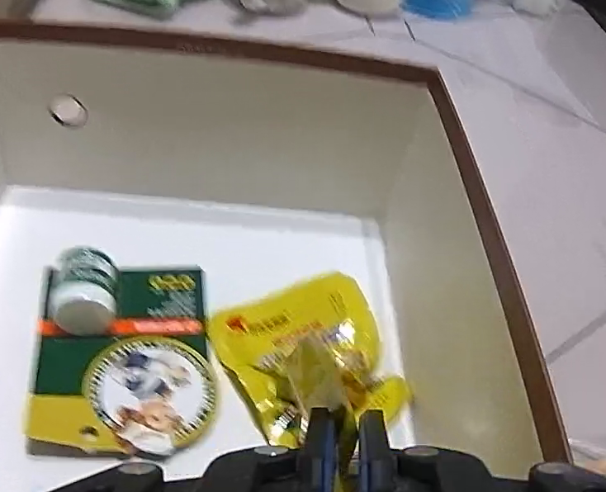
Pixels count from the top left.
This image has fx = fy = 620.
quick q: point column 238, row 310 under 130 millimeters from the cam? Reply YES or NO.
NO.
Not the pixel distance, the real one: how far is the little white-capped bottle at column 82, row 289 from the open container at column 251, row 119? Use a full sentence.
The distance of the little white-capped bottle at column 82, row 289 from the open container at column 251, row 119 is about 127 millimeters.
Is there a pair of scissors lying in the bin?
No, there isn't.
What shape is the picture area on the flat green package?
The picture area is round.
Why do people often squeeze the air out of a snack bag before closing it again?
Less air in the bag helps the food stay fresh longer.
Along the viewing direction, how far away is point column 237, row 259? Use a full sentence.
The camera is separated from point column 237, row 259 by 348 millimeters.
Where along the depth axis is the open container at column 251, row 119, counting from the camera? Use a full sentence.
The range from the camera to the open container at column 251, row 119 is 330 millimeters.
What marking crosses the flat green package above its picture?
An orange-red stripe runs across it.
